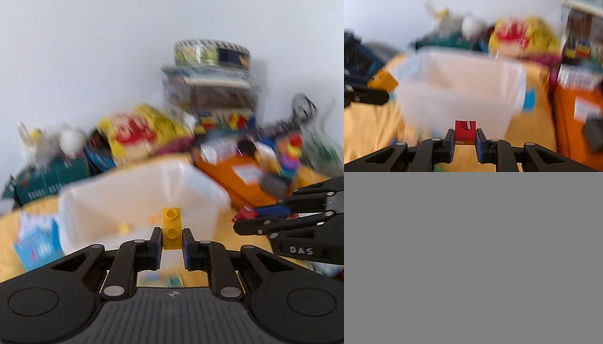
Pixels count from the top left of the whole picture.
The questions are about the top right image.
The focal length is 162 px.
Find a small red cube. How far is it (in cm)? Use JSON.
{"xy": [465, 130], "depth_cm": 14.2}
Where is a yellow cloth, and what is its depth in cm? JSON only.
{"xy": [347, 133], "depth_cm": 32.8}
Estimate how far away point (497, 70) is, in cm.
38.4
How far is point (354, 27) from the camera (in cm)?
95.2
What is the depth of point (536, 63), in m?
0.505
